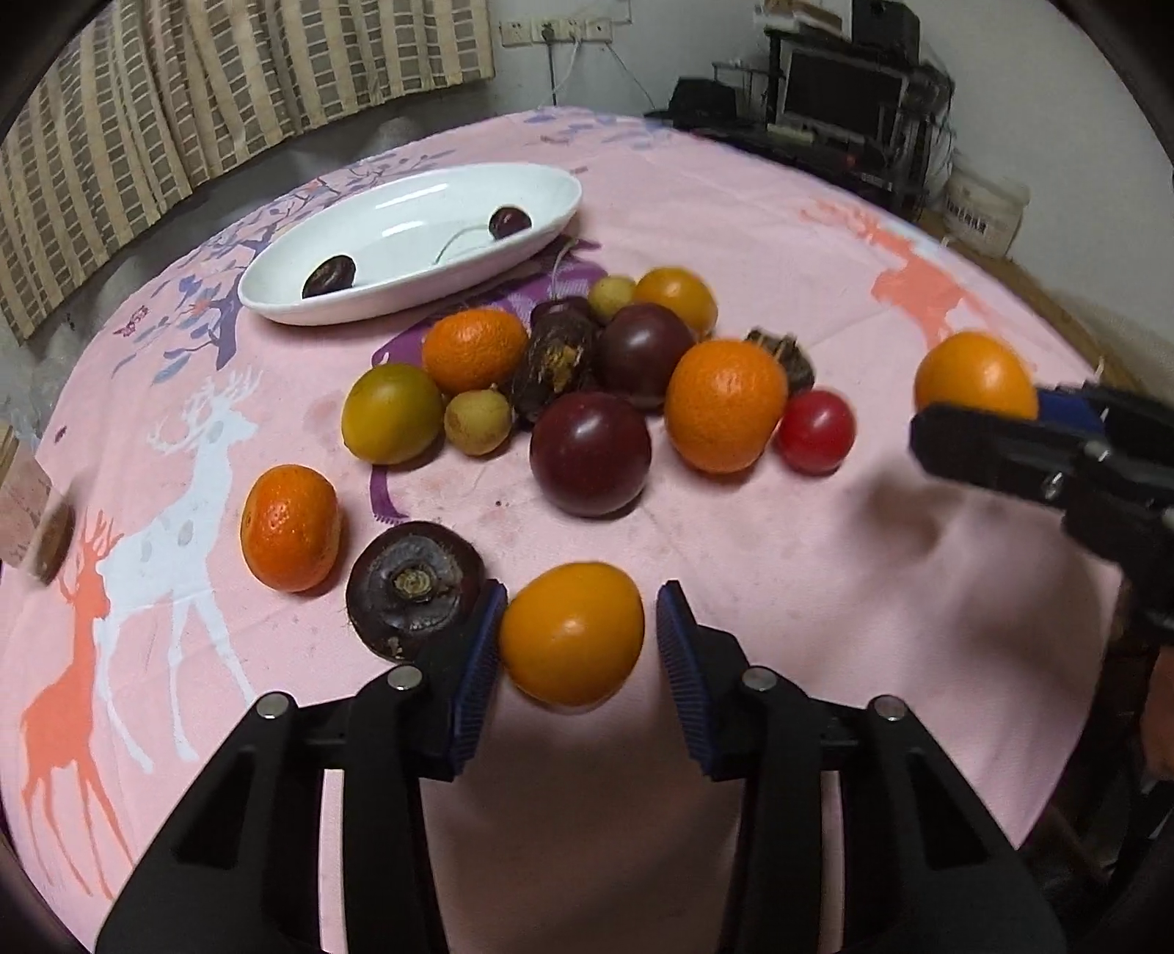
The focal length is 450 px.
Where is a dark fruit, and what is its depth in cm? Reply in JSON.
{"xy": [588, 445], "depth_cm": 12.9}
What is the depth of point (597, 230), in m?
0.281
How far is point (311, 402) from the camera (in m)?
0.193
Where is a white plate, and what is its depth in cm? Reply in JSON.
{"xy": [397, 227], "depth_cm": 31.3}
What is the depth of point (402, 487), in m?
0.160
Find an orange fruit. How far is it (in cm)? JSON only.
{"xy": [727, 389], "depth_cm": 12.9}
